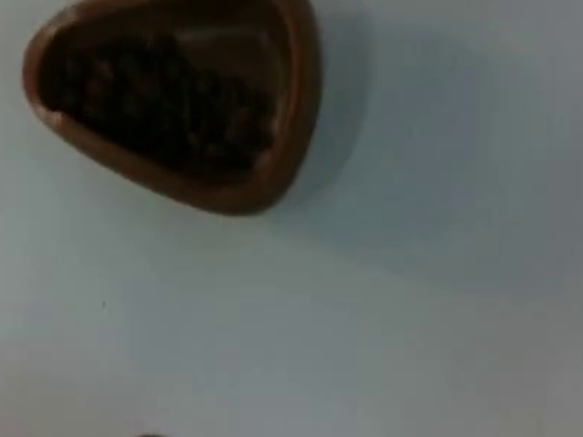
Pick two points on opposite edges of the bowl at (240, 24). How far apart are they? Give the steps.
Real size ≈ 9.4 cm
Opposite edges: (25, 91), (318, 91)
Apparent size = 318 - 25 = 293 px
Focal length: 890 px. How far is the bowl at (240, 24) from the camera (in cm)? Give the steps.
Distance = focal length × real size / apparent size = 890 × 9.4 / 293 = 28.6 cm
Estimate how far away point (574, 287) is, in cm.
28.8
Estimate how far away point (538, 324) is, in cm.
28.9
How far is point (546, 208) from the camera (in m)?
0.290
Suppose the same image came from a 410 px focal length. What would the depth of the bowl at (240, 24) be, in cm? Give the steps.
Distance = focal length × real size / apparent size = 410 × 9.4 / 293 = 13.2 cm
